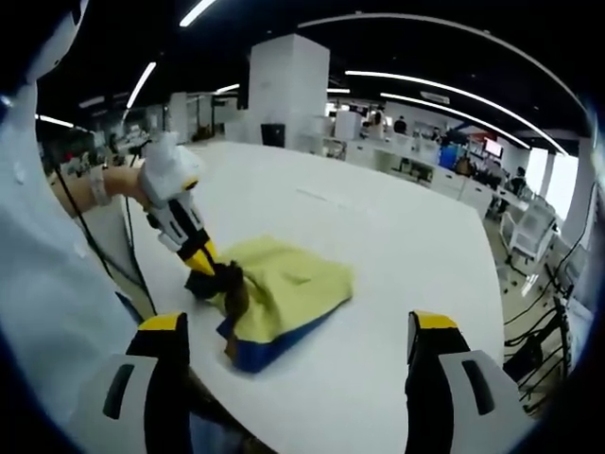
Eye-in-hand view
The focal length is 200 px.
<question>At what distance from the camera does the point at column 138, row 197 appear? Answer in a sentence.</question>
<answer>The camera is separated from the point at column 138, row 197 by 20.6 centimetres.</answer>
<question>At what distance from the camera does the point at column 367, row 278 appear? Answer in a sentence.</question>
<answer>The camera is separated from the point at column 367, row 278 by 36.3 centimetres.</answer>
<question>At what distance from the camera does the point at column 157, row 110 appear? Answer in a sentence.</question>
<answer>The camera is separated from the point at column 157, row 110 by 456.1 centimetres.</answer>
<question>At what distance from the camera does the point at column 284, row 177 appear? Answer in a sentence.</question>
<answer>The camera is separated from the point at column 284, row 177 by 86.7 centimetres.</answer>
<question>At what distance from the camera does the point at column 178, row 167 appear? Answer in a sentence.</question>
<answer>The camera is separated from the point at column 178, row 167 by 19.9 centimetres.</answer>
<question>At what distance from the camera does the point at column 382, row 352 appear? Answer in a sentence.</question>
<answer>The camera is separated from the point at column 382, row 352 by 22.9 centimetres.</answer>
